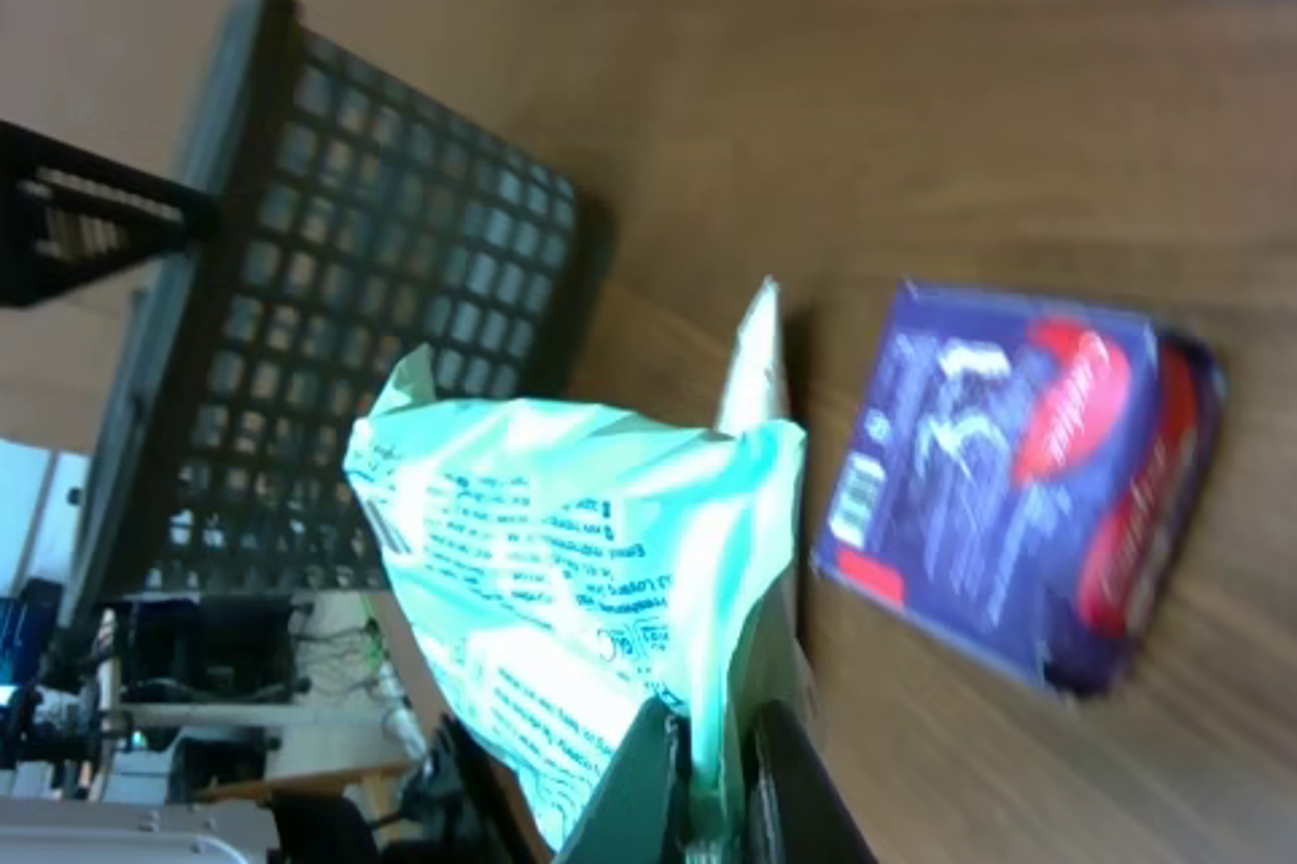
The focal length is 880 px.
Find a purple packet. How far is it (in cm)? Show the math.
Pixel: (1037, 423)
Endpoints: (963, 646), (1076, 306)
Size in pixels = sqrt((1076 - 963)^2 + (646 - 306)^2) = 358 px
Physical size ≈ 12.3 cm
Distance from the camera = focal length * physical size / size in pixels = 880 * 12.3 / 358 = 30.2 cm
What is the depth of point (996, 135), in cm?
41.2
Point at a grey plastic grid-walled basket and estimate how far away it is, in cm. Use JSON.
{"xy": [404, 240], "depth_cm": 57.6}
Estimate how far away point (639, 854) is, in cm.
6.3
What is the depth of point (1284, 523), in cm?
28.2
